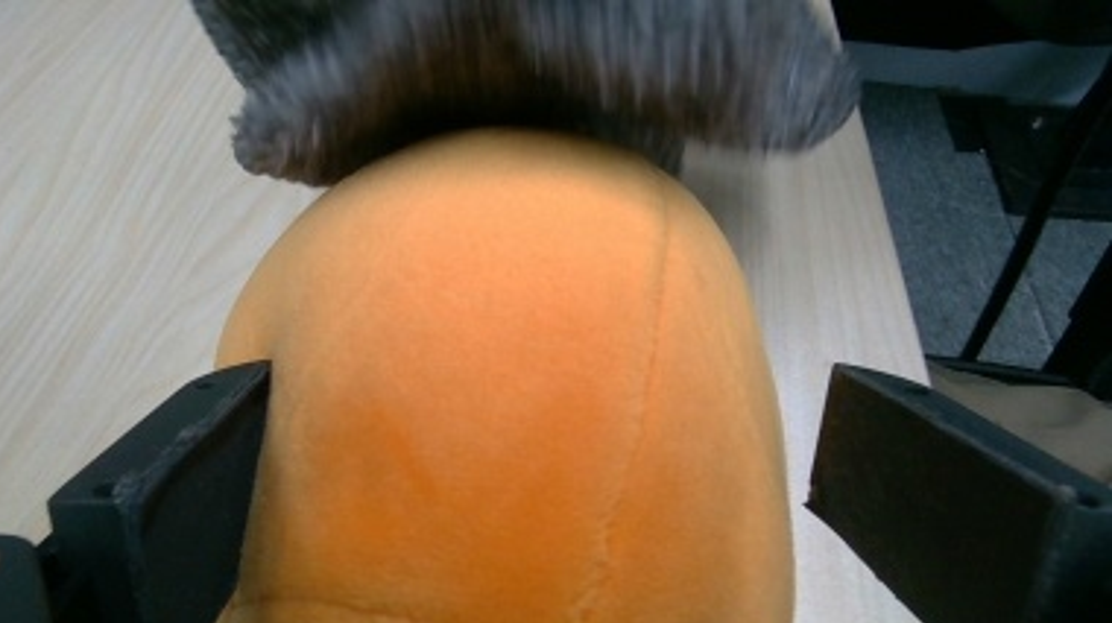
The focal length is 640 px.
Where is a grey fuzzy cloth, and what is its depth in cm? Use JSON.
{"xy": [370, 74], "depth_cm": 10.5}
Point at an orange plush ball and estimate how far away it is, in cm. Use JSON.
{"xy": [519, 530], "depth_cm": 6.7}
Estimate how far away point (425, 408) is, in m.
0.071
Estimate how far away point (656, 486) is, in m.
0.069
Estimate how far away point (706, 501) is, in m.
0.072
